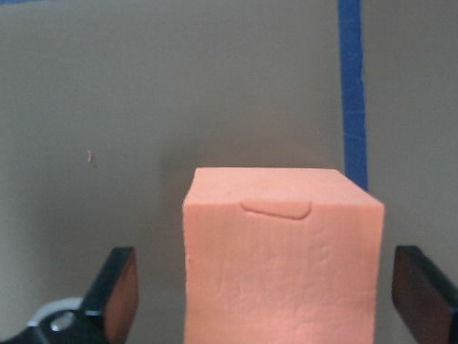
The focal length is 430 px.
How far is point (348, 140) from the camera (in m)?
0.187
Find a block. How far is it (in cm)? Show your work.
Pixel: (283, 240)
Edge pixels: (186, 271), (376, 272)
Size in pixels = √((376 − 186)² + (272 − 271)²) = 190 px
Real size ≈ 5.9 cm
Distance = focal length × real size / size in pixels = 430 × 5.9 / 190 = 13.4 cm
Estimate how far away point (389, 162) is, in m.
0.189
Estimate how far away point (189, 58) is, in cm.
18.1
